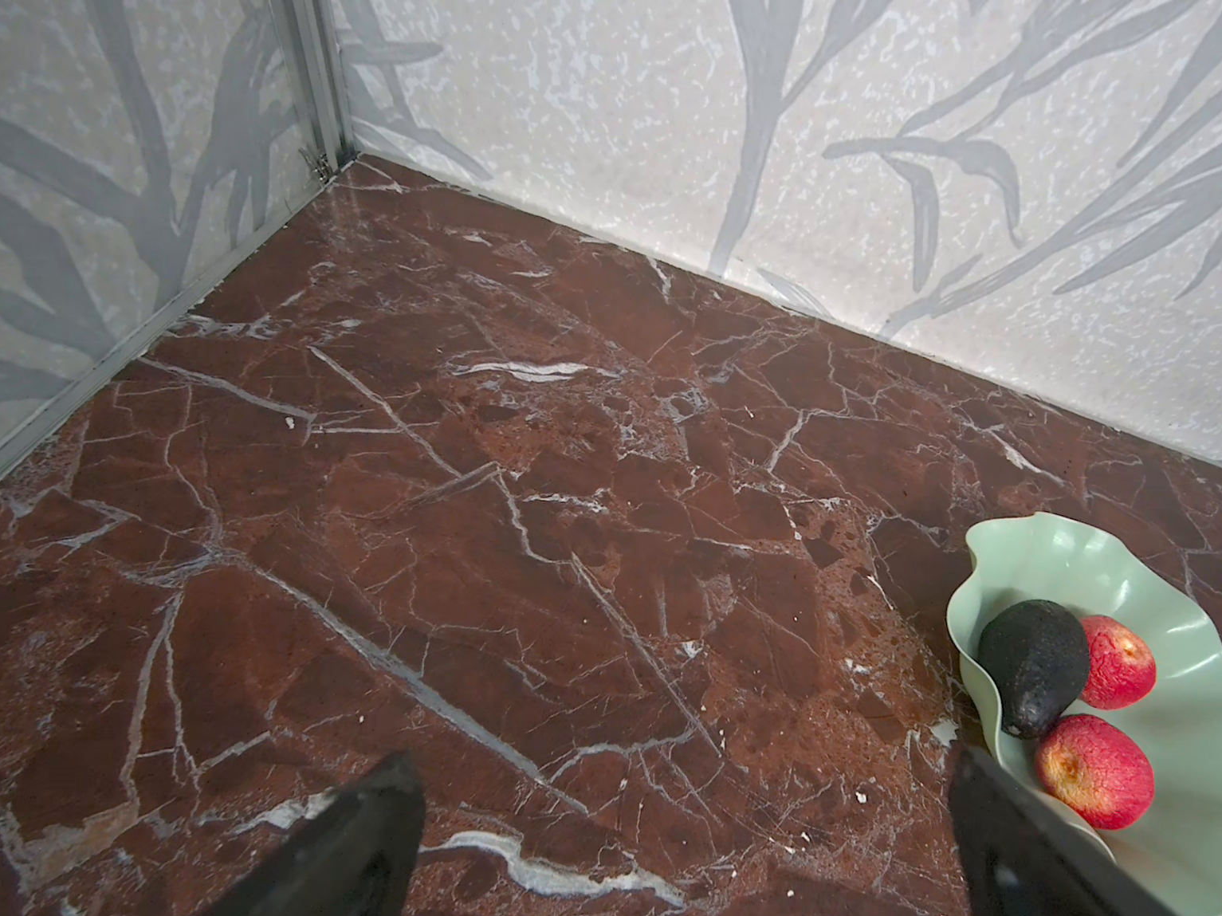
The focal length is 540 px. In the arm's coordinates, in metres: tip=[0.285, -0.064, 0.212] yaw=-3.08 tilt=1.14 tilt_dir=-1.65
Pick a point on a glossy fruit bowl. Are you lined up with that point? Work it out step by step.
Glossy fruit bowl: pixel (1214, 746)
Going straight down, the gripper lands at: (548, 872)
Offset right in the image ~ 0.414 m
Offset up in the image ~ 0.063 m
Image right, in the arm's axes = (cos(yaw), sin(yaw)) = (cos(-3.08), sin(-3.08)) = (-0.998, -0.062)
Image up, in the arm's axes = (-sin(yaw), cos(yaw)) = (0.062, -0.998)
Move = offset right * image right + offset up * image up = 0.414 * (-0.998, -0.062) + 0.063 * (0.062, -0.998) = (-0.409, -0.089) m
New position = tip + move = (0.285, -0.064) + (-0.409, -0.089) = (-0.124, -0.153) m
Distance to move = sqrt((-0.409)**2 + (-0.089)**2) = 0.419 m
Lined up (within 0.02 m)? 0.419 >= 0.02, so no
